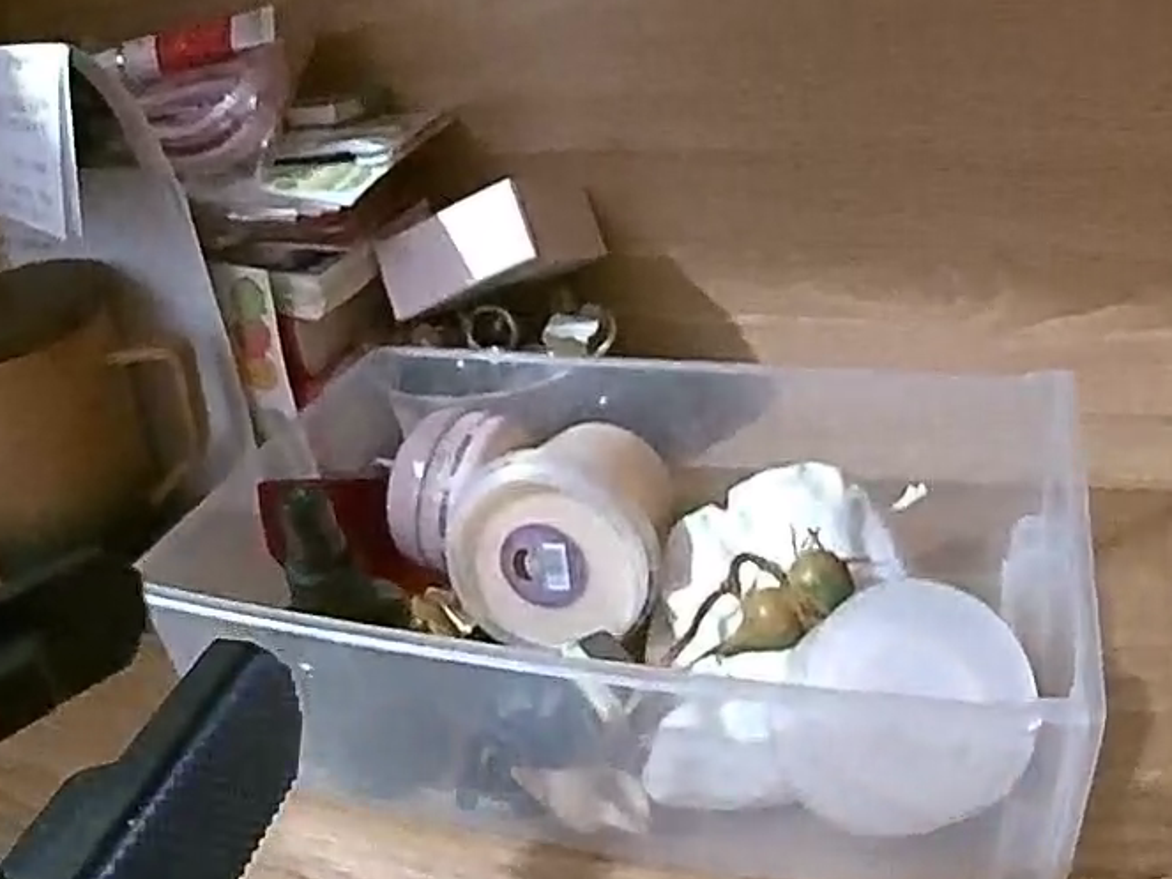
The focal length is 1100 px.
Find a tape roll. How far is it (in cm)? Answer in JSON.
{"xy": [554, 529], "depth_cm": 32.6}
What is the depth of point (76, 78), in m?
0.33
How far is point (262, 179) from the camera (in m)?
0.40
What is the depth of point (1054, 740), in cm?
21.2
